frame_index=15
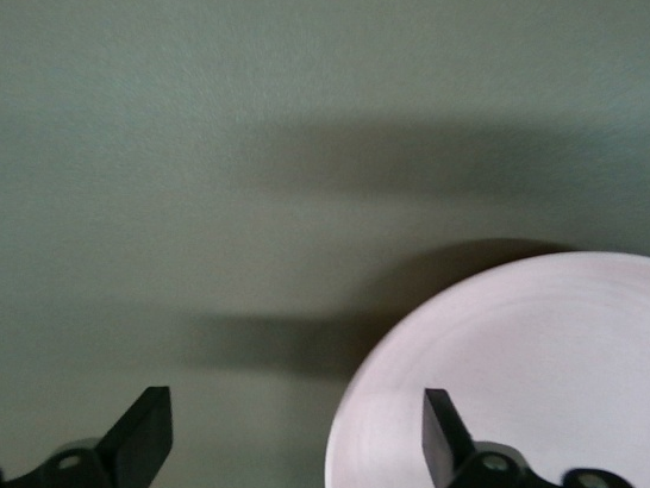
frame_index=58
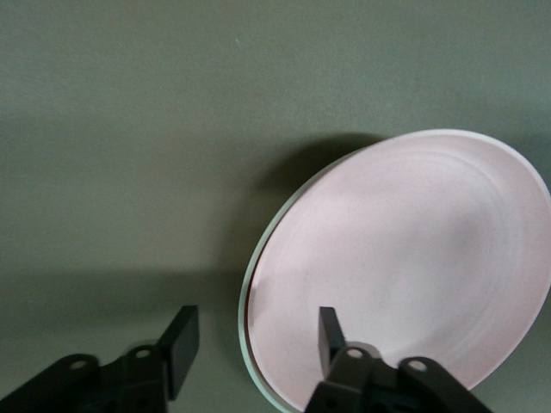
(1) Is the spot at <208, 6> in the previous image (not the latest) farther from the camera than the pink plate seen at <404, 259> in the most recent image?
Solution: no
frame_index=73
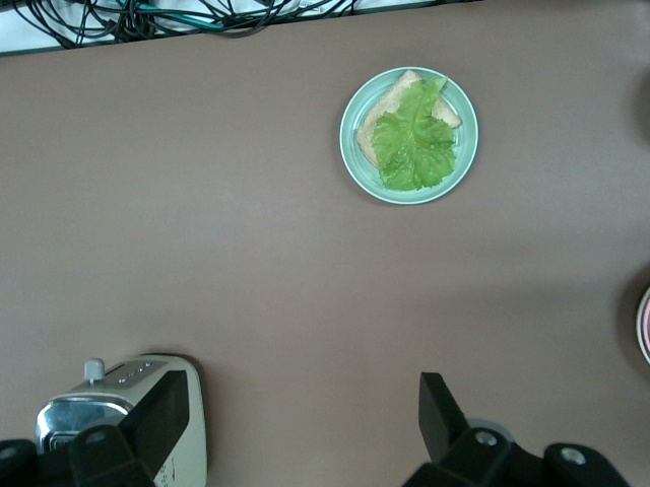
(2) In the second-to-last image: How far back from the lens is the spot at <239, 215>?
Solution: roughly 7.7 in
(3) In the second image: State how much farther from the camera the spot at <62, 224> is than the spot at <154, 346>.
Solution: roughly 2.0 in
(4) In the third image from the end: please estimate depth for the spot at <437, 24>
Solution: roughly 7.2 in
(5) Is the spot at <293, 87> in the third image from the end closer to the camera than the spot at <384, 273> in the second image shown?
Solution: yes
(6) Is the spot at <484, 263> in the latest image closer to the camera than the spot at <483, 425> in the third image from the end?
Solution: no
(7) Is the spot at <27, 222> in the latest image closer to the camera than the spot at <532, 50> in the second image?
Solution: no
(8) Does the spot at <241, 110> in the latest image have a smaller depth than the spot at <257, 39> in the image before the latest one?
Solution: no
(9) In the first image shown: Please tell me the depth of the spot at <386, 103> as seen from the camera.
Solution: roughly 7.5 in
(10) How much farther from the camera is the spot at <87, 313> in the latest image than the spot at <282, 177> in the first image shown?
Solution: 18.8 in
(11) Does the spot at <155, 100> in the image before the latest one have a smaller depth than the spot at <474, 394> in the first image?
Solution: yes
